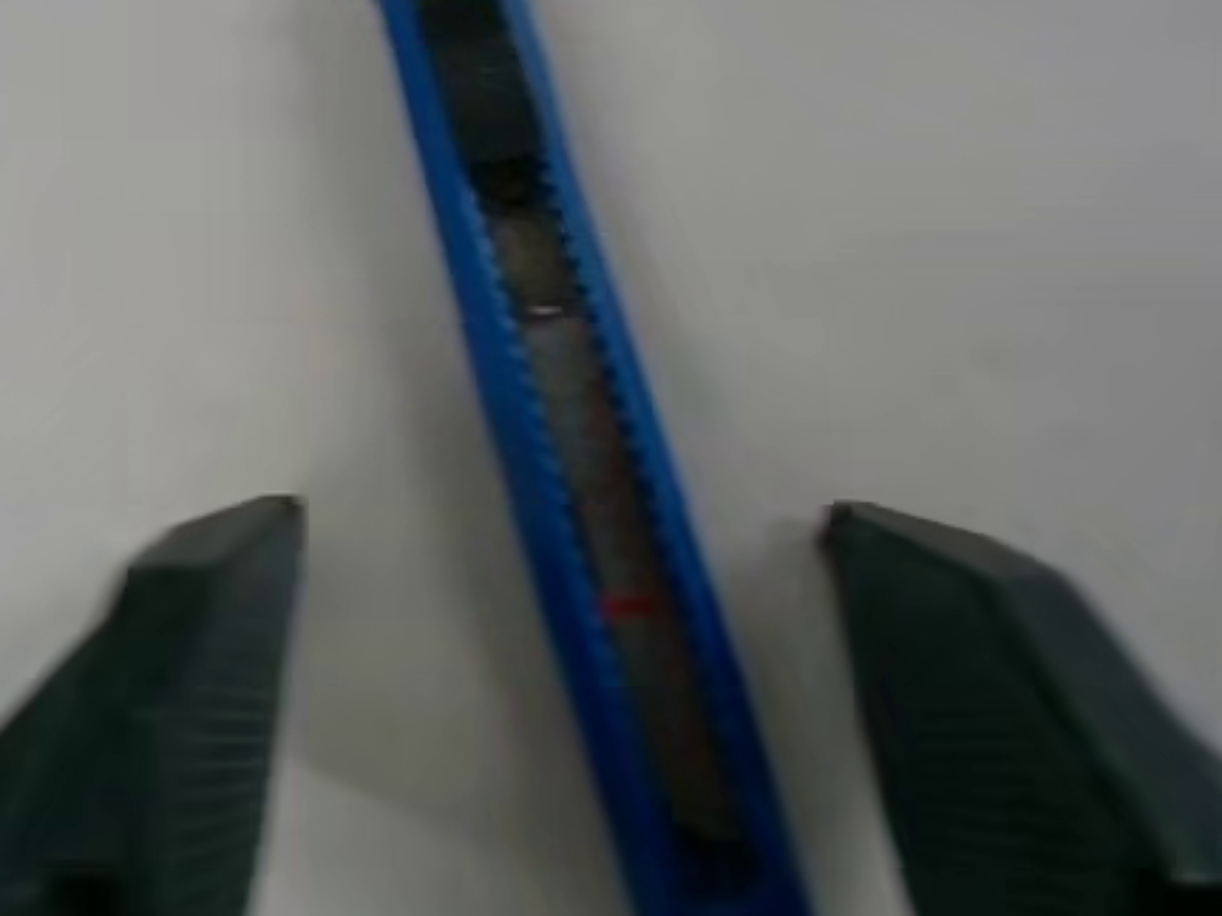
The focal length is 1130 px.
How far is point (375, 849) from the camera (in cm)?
9.8
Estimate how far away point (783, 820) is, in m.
0.09
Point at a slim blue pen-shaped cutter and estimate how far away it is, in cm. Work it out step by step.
Location: (633, 613)
Opposite edges: (512, 491), (664, 444)
Apparent span = sqrt((664 - 512)**2 + (491 - 444)**2) = 159 px
Physical span ~ 1.5 cm
Depth = focal length * physical span / apparent span = 1130 * 1.5 / 159 = 10.7 cm
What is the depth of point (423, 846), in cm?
9.8
